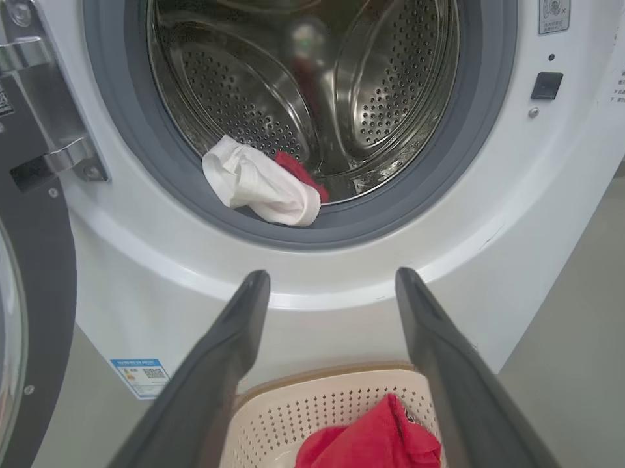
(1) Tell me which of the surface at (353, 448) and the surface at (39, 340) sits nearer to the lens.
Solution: The surface at (39, 340)
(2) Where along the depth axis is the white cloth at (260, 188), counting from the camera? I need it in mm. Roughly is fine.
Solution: Around 315 mm
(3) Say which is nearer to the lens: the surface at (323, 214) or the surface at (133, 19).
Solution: The surface at (133, 19)
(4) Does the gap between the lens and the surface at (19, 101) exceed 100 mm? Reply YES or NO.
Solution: YES
